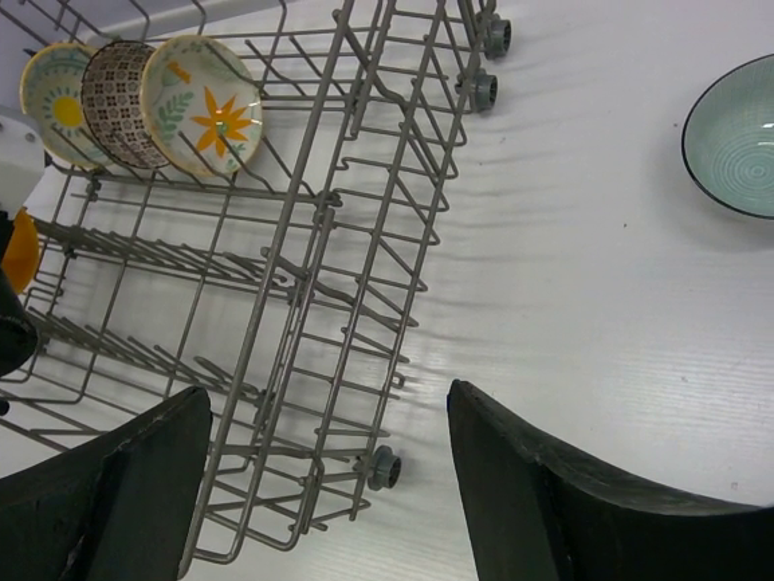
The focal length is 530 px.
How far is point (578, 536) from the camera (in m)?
0.067
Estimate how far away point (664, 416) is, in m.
0.368
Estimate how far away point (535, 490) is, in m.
0.082
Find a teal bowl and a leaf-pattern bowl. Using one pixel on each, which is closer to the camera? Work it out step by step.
Teal bowl: at (727, 137), depth: about 36.2 cm
Leaf-pattern bowl: at (200, 99), depth: about 51.0 cm
Comparison: 36.2 < 51.0
Answer: teal bowl
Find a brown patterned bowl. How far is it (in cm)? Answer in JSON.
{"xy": [113, 73], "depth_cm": 47.3}
